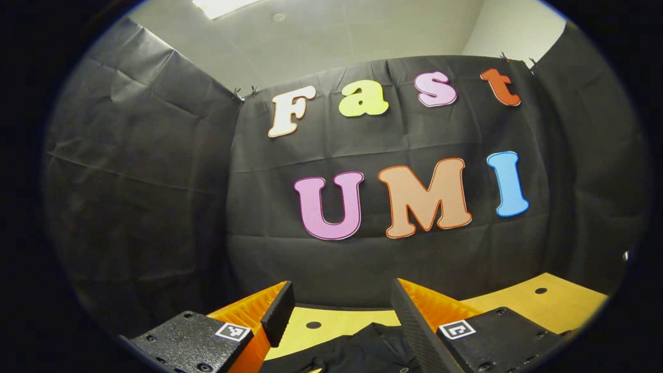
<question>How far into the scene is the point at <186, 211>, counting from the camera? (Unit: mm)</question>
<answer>683 millimetres.</answer>
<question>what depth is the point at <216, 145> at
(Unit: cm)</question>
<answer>93.5 centimetres.</answer>
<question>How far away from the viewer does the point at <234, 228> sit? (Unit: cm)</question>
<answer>94.3 centimetres.</answer>
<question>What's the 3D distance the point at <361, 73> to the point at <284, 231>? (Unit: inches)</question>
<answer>37.9 inches.</answer>
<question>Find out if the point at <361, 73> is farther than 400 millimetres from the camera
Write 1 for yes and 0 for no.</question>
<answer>1</answer>
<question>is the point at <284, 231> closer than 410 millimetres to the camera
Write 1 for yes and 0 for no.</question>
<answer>0</answer>
